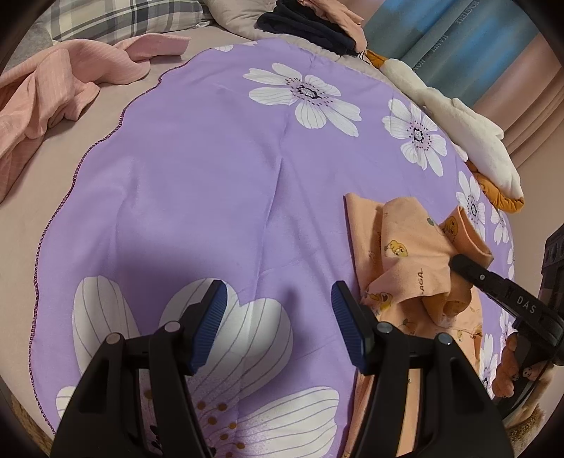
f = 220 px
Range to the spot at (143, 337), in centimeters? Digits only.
6.9

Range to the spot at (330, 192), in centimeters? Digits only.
22.7

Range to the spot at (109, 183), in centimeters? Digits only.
13.1

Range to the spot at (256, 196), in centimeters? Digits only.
18.5

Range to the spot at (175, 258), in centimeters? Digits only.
13.3

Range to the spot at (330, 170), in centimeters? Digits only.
24.7

